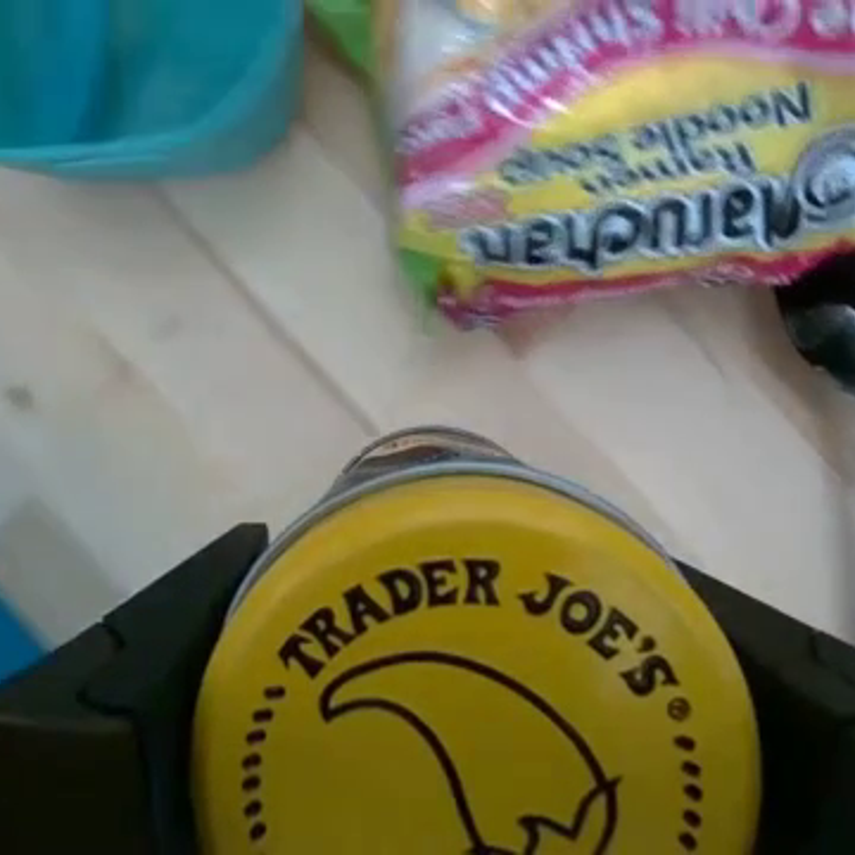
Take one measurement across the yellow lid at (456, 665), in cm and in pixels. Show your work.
Physical size ≈ 4.4 cm
Opposite edges: (210, 665), (737, 665)
Apparent size = 737 - 210 = 527 px
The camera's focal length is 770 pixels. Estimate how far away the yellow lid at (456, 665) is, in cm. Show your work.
Depth = focal length × physical size / apparent size = 770 × 4.4 / 527 = 6.4 cm
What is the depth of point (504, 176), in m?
0.178
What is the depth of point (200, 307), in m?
0.234
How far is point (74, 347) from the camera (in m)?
0.240
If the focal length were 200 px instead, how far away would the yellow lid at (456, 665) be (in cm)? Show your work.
Depth = focal length × physical size / apparent size = 200 × 4.4 / 527 = 1.7 cm
